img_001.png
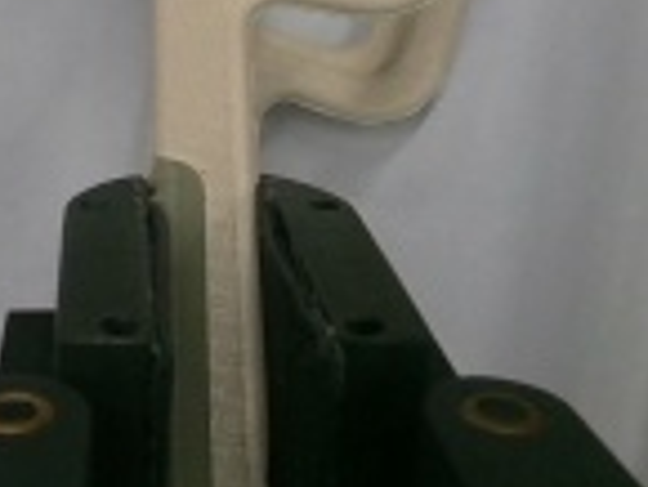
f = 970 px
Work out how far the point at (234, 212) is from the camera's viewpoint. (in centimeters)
~9.9 cm.
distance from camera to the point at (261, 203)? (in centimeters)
~9.9 cm.
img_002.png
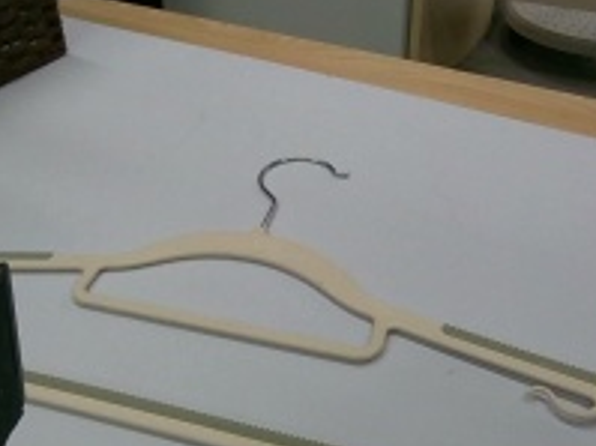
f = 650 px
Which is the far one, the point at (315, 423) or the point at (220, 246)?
The point at (220, 246).
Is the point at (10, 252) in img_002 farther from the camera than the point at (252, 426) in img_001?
Yes.
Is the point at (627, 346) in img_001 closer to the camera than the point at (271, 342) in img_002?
Yes.
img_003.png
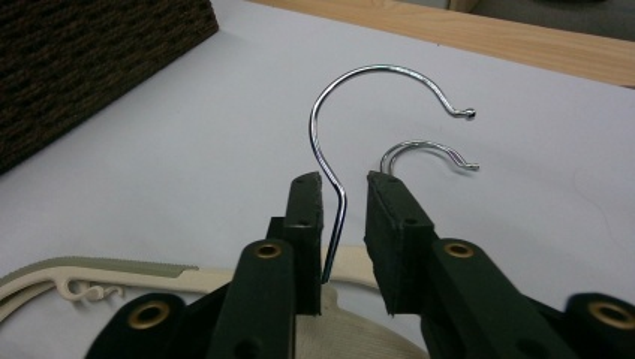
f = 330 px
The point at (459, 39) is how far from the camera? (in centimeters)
~31.3 cm.
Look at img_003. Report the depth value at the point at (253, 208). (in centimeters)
~20.6 cm.
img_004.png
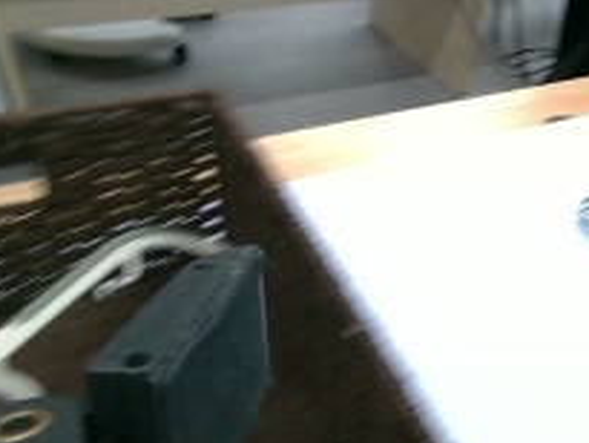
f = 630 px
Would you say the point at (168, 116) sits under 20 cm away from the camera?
No.
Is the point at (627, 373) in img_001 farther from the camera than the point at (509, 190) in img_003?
No.
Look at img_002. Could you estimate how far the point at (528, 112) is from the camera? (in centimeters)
~48.7 cm.
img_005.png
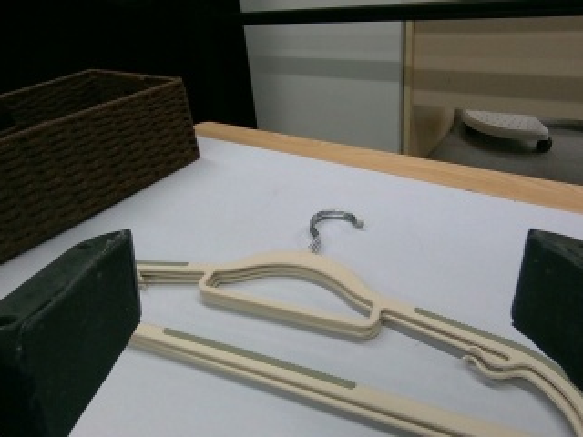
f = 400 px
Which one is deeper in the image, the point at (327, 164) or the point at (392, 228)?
The point at (327, 164).
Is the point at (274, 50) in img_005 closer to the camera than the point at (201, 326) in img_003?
No.
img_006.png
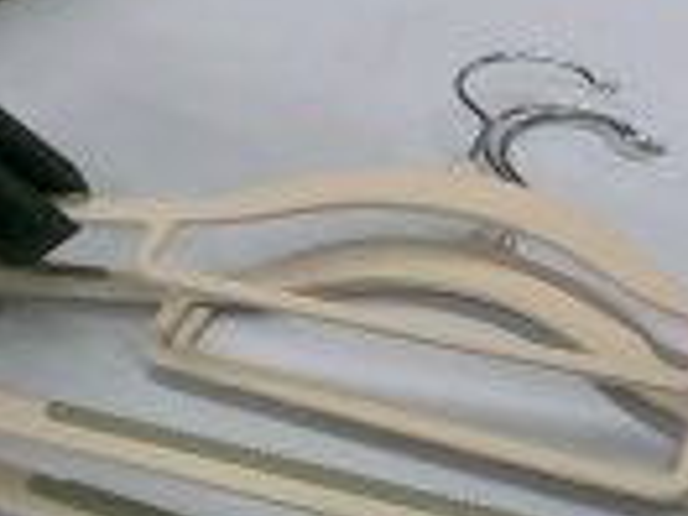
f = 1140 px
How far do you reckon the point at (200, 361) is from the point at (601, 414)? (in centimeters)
~10.9 cm.
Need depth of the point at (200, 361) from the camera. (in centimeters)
~31.5 cm.
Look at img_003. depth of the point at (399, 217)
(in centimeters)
~7.9 cm.
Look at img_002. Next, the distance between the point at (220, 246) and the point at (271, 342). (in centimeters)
~7.3 cm.
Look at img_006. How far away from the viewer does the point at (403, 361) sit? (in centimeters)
~31.2 cm.
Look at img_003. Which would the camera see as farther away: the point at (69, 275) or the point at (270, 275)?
The point at (69, 275).
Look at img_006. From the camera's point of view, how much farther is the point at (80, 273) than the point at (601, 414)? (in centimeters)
~5.3 cm.
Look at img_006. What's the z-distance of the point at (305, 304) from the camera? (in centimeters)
~32.2 cm.
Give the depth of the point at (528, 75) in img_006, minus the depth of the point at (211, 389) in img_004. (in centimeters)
33.5 cm.
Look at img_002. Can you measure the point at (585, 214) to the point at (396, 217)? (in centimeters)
~10.0 cm.
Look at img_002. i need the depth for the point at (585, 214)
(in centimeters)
~35.7 cm.
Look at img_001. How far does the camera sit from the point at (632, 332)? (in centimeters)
~14.3 cm.
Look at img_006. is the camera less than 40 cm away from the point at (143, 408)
Yes.
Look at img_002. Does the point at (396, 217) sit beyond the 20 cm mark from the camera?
Yes.
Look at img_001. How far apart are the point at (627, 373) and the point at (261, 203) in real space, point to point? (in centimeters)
~6.6 cm.
